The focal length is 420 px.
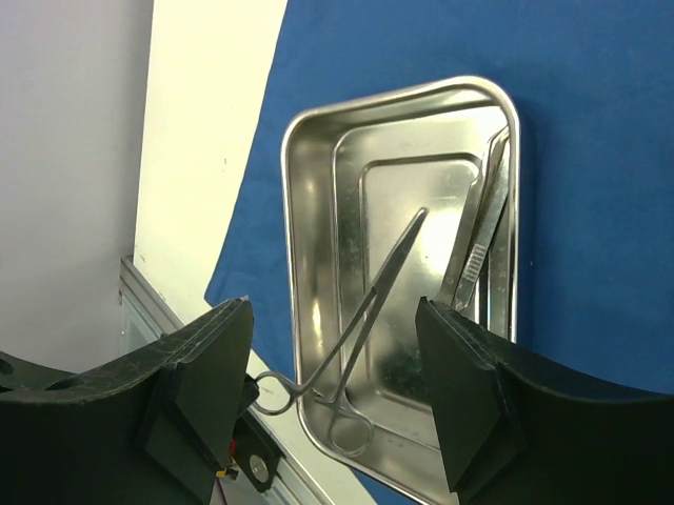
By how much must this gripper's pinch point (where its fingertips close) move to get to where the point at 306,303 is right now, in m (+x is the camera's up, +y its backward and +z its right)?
(-0.021, -0.167, -0.018)

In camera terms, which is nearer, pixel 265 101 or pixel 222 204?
pixel 265 101

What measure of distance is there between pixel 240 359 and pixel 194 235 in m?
0.364

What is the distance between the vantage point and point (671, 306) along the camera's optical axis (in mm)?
184

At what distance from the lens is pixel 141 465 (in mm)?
68

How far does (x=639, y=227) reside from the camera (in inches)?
7.38

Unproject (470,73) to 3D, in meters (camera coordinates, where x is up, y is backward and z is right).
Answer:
(0.099, -0.230, 0.076)

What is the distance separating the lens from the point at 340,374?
323mm

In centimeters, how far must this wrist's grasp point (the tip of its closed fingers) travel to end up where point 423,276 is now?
13.7

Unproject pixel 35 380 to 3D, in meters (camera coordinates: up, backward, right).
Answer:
(-0.048, -0.152, -0.111)

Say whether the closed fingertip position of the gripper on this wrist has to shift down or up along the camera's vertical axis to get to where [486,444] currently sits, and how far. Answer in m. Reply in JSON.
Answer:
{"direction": "down", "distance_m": 0.021}

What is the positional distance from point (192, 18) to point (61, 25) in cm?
16.2

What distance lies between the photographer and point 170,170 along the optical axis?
1.611 feet

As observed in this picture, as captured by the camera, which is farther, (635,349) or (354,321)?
(354,321)

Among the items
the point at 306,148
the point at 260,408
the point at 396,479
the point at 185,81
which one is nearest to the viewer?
the point at 396,479

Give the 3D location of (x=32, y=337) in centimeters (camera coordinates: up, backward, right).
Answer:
(-12.6, -60.1, -44.4)

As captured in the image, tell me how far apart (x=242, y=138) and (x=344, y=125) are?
0.437 ft

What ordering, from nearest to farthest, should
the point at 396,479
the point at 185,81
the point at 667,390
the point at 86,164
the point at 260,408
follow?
the point at 667,390, the point at 396,479, the point at 260,408, the point at 185,81, the point at 86,164

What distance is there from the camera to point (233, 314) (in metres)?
0.126

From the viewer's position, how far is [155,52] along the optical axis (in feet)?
1.570

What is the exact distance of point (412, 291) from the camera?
279 mm

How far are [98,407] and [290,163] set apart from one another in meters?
0.253

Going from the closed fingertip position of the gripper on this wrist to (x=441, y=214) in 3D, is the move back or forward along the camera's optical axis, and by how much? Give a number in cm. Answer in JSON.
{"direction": "forward", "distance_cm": 10.7}

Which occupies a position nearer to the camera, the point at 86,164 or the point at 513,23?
the point at 513,23

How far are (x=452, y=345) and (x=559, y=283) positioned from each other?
139mm

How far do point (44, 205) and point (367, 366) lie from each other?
473 mm

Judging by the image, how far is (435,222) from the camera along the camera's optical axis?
0.854ft
